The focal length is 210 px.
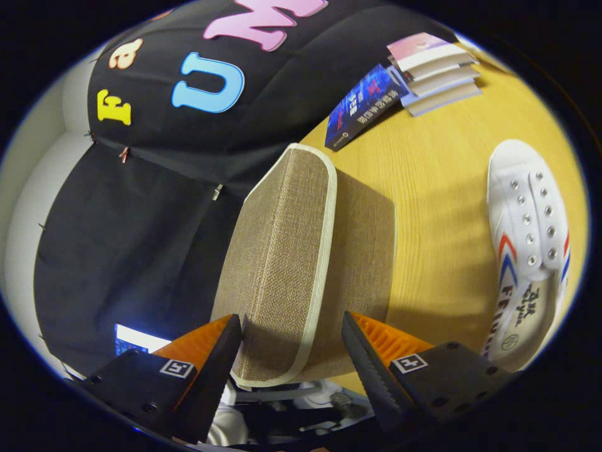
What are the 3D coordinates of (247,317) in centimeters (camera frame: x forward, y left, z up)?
(13.7, 4.0, -7.9)

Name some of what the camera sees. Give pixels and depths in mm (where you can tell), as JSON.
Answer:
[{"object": "box lid", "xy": [278, 263], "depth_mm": 153}, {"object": "small lit screen", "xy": [133, 342]}, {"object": "bench", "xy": [438, 188], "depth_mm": 223}]

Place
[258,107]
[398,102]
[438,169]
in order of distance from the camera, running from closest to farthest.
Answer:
[438,169]
[398,102]
[258,107]

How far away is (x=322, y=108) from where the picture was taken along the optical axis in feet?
2.178

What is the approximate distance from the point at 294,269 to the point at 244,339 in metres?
0.076

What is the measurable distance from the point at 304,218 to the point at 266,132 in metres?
0.807

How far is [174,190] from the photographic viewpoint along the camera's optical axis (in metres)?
0.990

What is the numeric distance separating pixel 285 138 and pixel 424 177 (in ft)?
2.440

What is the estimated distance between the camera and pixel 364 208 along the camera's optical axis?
229 mm

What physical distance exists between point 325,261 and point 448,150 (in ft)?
0.822

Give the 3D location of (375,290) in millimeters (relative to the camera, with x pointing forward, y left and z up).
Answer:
(212, -86, -83)

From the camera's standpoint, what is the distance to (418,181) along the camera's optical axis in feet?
0.836

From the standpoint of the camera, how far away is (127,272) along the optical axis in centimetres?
71.8

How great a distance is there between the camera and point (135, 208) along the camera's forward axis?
83.3 centimetres

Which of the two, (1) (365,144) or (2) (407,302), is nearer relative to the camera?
(2) (407,302)

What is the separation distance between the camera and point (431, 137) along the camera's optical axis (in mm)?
248

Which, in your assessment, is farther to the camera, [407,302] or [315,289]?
[407,302]

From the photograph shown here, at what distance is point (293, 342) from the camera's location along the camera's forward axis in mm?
139
